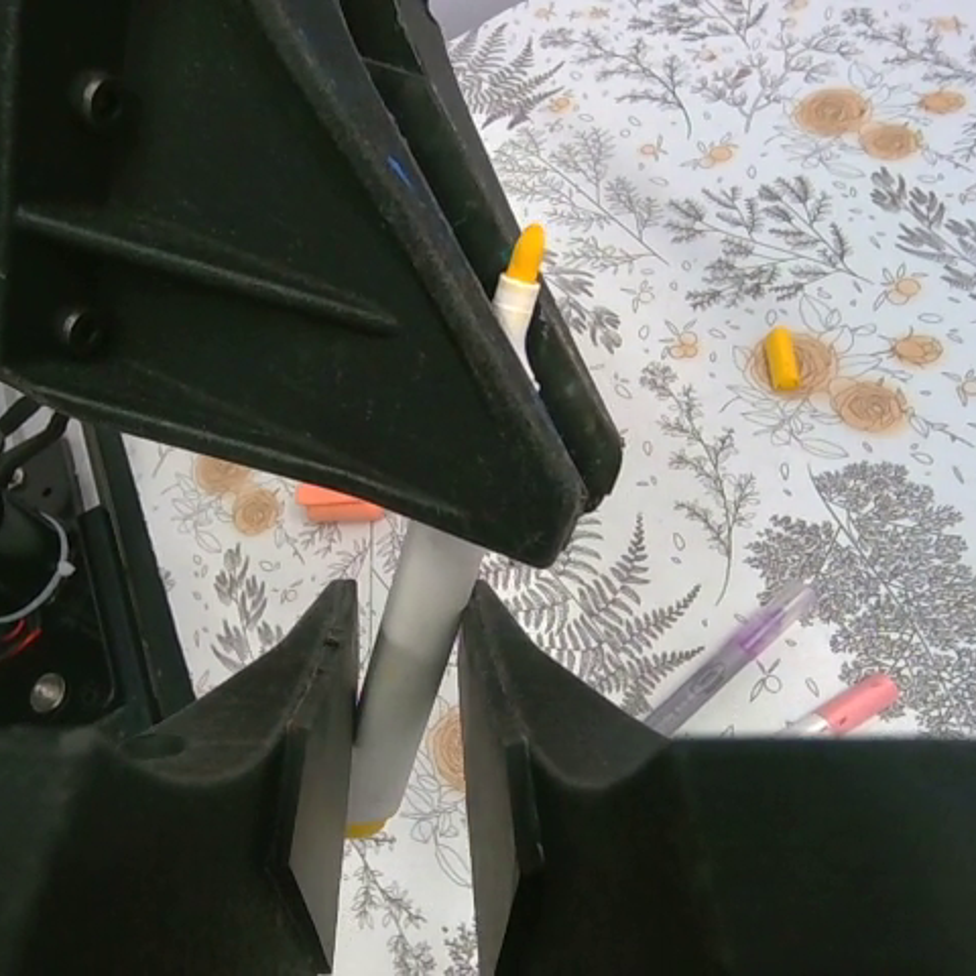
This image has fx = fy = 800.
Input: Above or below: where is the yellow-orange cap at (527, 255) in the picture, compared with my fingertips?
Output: In the picture, the yellow-orange cap at (527, 255) is above the fingertips.
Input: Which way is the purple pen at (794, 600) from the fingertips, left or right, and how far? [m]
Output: Around 0.156 meters right.
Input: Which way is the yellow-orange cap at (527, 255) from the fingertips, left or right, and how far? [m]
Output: Around 0.017 meters right.
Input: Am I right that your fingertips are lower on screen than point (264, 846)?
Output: No.
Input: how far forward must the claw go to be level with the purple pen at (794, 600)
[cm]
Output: Looks like 9.8 centimeters.
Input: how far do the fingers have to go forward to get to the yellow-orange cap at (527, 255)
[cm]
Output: I'd say 1.7 centimeters.
